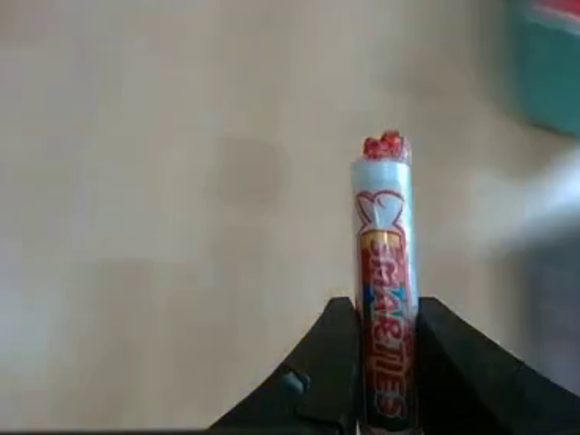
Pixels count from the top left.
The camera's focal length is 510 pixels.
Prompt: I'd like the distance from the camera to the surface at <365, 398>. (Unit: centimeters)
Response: 9.0 cm

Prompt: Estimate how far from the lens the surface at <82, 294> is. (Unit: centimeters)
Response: 20.7 cm

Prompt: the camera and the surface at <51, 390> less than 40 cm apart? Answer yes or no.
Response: yes

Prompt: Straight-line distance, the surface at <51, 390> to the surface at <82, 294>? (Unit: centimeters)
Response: 3.7 cm

